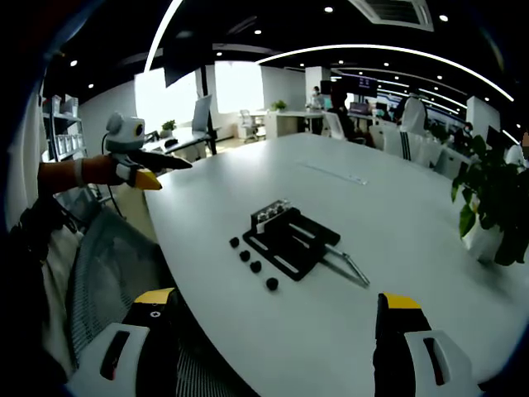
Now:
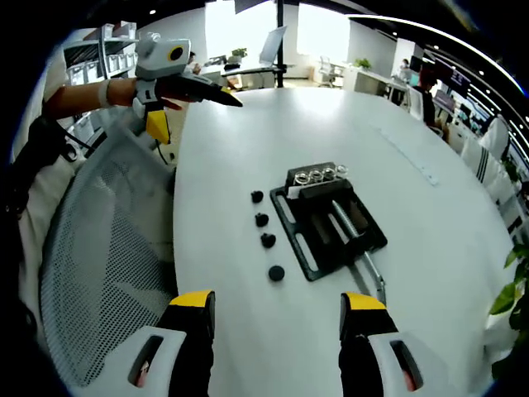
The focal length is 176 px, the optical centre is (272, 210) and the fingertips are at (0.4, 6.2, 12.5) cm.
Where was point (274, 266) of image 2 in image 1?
[268, 280]
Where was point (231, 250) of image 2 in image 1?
[230, 282]
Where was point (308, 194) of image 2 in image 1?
[271, 226]
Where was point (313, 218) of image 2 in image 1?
[281, 241]
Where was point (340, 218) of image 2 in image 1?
[300, 233]
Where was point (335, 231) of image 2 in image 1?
[300, 243]
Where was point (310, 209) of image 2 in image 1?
[276, 236]
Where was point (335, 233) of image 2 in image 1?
[300, 245]
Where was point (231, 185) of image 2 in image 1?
[210, 242]
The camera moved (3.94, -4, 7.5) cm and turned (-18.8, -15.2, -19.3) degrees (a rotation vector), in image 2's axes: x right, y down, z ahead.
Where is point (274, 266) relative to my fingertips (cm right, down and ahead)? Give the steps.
In image 1: (268, 280)
Lens distortion: small
With the camera's turn undone = (268, 280) rotated by (18.8, 15.2, 19.3) degrees = (301, 223)
Parallax in y = 223 − 266 = -43 px
Pixels from centre = 223 − 210 = 13 px
Depth = (focal length × move down − pixels from centre × move ahead) ÷ parallax = (176 × (-4) − 13 × 7.5) ÷ (-43) = (-704 − 97.5) ÷ (-43) = -801.5 ÷ (-43) = 18.6 cm
Right of the camera ≈ 0.3 cm
Down from the camera ≈ 6.2 cm
Offset = (right, down, depth) − fingertips = (0.3, 6.2, 18.6) − (0.4, 6.2, 12.5) = (-0.1, 0.0, 6.1) cm
Would the fingertips close on that exact spot? no
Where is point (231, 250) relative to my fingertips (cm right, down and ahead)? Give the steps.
In image 1: (230, 282)
Lens distortion: too large to triangulate
Depth by eye ≈ 21.7 cm
Right of the camera ≈ -5.3 cm
Down from the camera ≈ 5.1 cm
Offset = (right, down, depth) − fingertips = (-5.3, 5.1, 21.7) − (0.4, 6.2, 12.5) = (-5.7, -1.1, 9.2) cm
Would the fingertips close on that exact spot? no
